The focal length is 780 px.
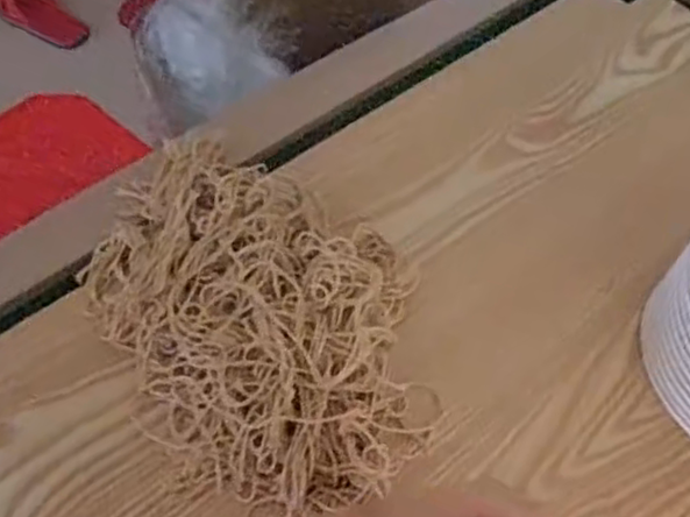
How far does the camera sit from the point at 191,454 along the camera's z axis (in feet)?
1.48

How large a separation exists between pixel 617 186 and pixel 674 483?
0.722 feet

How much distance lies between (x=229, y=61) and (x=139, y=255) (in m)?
0.53

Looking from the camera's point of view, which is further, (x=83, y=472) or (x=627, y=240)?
(x=627, y=240)

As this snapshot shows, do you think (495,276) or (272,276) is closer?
(272,276)

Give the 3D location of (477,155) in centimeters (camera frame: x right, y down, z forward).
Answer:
(10.0, -7.8, 59.4)

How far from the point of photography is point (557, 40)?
0.66m

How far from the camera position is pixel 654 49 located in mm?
663

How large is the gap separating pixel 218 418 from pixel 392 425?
10.4 centimetres

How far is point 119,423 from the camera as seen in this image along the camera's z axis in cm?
46.1

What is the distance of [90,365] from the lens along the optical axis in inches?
18.90

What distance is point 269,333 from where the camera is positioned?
44.2 centimetres

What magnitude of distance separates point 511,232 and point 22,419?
1.125 feet

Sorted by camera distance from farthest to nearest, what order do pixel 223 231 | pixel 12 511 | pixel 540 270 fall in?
pixel 540 270
pixel 223 231
pixel 12 511

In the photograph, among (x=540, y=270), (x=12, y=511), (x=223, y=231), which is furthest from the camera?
(x=540, y=270)

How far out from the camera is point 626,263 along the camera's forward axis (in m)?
0.54

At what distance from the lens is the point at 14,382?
47.6 centimetres

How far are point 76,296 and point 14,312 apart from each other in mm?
40

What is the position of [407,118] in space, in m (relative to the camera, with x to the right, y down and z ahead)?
(0.048, -0.108, 0.604)

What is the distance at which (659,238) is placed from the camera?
551 mm

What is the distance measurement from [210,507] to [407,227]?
0.23 meters

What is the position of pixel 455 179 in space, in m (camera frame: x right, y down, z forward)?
(0.082, -0.058, 0.579)

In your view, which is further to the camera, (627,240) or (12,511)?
(627,240)
